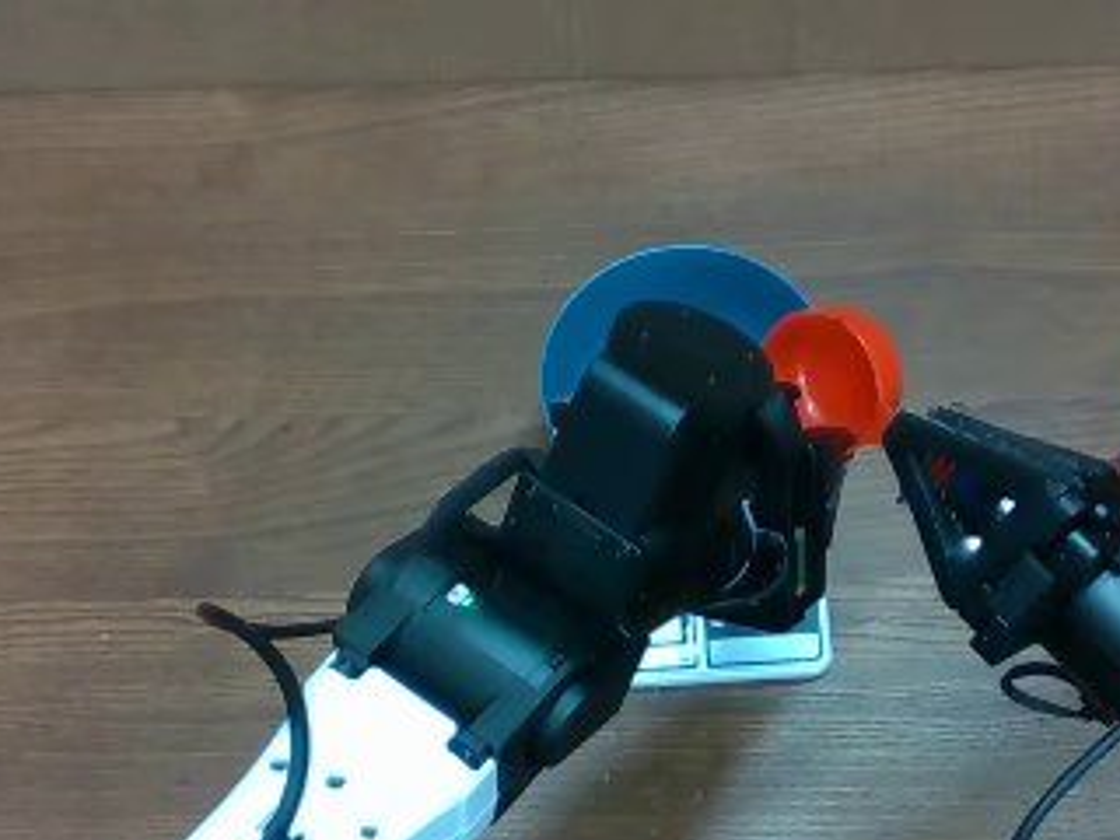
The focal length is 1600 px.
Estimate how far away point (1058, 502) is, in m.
0.604
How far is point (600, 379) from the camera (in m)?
0.492
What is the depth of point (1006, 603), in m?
0.624
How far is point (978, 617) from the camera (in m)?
0.633
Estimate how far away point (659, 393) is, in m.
0.490
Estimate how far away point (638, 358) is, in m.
0.501
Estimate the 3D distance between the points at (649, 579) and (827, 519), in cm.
11.9
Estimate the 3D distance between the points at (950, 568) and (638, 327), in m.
0.189
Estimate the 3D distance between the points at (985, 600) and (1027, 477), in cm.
5.1
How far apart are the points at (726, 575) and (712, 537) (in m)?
0.020
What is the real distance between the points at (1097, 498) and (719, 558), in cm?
15.3
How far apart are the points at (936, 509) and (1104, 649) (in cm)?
8.8
